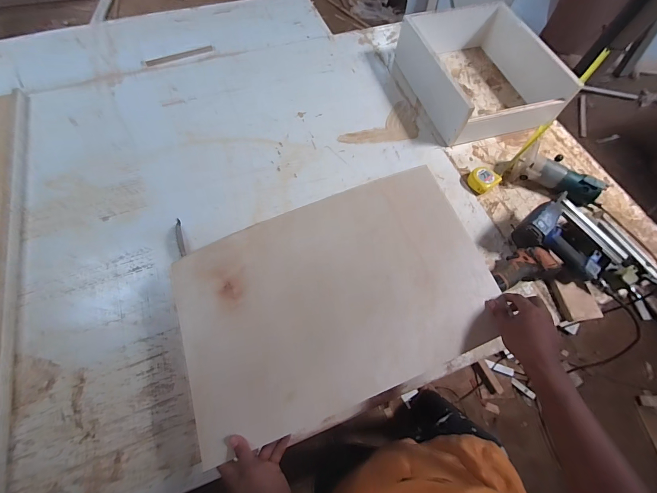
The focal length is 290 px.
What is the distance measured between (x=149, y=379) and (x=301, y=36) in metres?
1.231

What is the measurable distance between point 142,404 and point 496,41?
1510mm

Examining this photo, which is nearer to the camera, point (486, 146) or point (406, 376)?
point (406, 376)

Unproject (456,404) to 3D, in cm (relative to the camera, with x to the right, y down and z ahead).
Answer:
(57.3, 70.6, 129.7)

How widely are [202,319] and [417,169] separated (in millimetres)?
534

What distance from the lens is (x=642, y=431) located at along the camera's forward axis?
4.253ft

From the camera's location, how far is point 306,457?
123.4 centimetres

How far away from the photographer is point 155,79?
0.972m

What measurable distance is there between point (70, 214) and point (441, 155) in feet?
3.407

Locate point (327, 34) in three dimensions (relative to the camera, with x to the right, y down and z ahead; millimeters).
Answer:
(-4, -811, 1111)

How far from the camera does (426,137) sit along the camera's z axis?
0.915m

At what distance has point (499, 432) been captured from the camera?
124.5 centimetres

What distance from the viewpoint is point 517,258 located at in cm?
72.0

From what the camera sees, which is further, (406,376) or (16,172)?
(16,172)

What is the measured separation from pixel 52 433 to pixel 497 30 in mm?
1656

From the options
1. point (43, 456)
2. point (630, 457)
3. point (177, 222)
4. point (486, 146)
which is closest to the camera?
point (43, 456)

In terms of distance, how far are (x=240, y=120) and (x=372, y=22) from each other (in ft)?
6.992

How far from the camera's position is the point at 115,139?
868 mm

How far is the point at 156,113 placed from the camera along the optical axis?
90.8 cm

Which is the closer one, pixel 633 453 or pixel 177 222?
pixel 177 222

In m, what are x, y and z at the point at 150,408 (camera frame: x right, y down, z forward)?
(-0.358, 0.326, 0.583)

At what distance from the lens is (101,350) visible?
2.044 feet

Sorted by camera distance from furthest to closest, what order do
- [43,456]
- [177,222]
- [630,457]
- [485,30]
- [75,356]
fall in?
[630,457], [485,30], [177,222], [75,356], [43,456]
